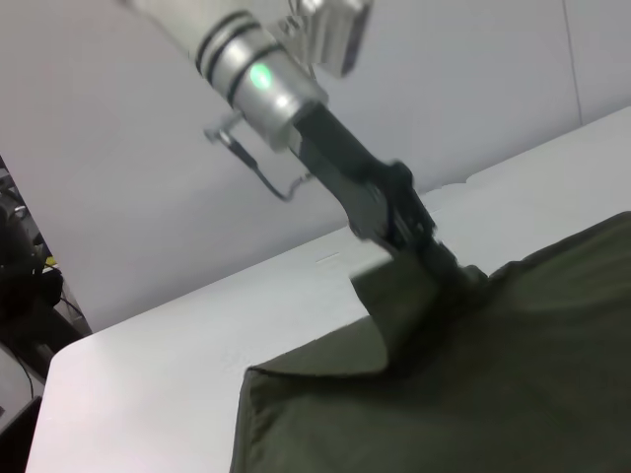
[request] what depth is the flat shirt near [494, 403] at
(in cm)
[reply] 41.0 centimetres
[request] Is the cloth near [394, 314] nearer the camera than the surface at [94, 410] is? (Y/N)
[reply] Y
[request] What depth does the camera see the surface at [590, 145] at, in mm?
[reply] 840 millimetres
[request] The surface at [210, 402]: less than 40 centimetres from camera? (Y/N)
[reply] N
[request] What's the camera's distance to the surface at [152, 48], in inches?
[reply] 29.3 inches
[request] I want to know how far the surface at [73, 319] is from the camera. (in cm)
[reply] 215.9 centimetres
